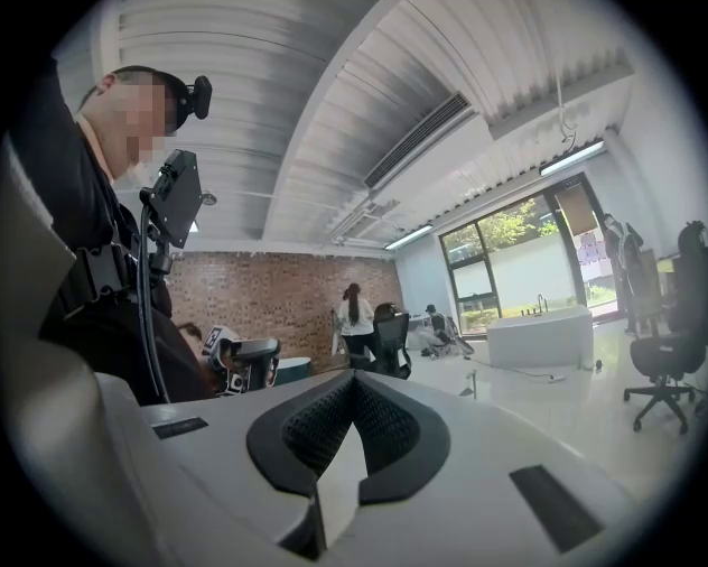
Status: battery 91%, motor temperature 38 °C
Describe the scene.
A fisheye view shows a bright room with a white corrugated ceiling, a brick wall and large windows with greenery outside. A person in dark clothing with a head-mounted device is close by on the left, and other people are further back. There are also office chairs and a white bathtub-like fixture near the windows.
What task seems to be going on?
Someone wearing a head-mounted device and a harness seems to be operating or testing gripper equipment, though the exact task isn't clear.
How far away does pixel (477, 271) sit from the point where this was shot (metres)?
5.51 m
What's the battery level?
The battery level is 91%.
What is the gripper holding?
The gripper doesn't appear to be holding anything.
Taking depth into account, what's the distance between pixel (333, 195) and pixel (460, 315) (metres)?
6.35 m
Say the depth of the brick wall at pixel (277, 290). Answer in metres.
4.85 m
